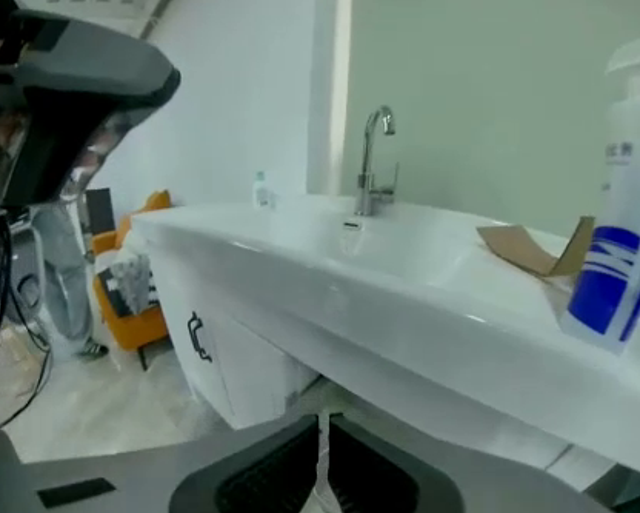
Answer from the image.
* **less depth (point (500, 407) vs the white cabinet near (222, 359)):** Point (500, 407).
* **direct distance point (330, 202)–point (399, 238):** 11.8 inches.
* **depth of point (431, 330):** 4.7 inches.
* **point (399, 238) z-depth:** 21.0 inches.
* **point (285, 367) depth value:** 11.5 inches.
